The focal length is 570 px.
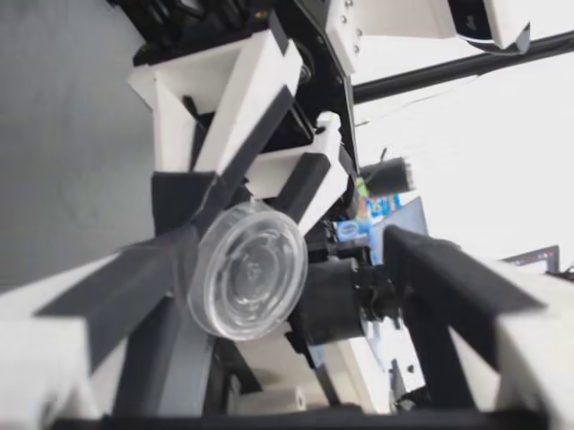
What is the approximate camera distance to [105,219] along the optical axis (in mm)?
318

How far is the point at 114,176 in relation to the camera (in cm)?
33.8

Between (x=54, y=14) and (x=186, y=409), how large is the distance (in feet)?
0.82

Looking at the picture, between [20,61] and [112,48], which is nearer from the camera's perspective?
[20,61]

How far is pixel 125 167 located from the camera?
13.90 inches

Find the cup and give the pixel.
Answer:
[249, 268]

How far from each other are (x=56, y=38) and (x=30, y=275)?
0.14 m

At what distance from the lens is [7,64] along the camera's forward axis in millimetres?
266

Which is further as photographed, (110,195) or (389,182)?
(389,182)

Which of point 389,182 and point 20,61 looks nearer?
point 20,61

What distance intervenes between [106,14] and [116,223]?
14.3 centimetres

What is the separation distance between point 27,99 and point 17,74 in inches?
0.48

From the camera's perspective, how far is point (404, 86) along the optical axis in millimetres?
682

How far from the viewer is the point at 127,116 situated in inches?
14.58

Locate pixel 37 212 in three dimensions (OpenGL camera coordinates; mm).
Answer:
(-123, 0, -264)

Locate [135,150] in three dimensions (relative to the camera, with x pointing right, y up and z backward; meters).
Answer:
(-0.109, 0.040, -0.371)

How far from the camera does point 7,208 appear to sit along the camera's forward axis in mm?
246

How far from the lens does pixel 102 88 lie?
34.6 centimetres
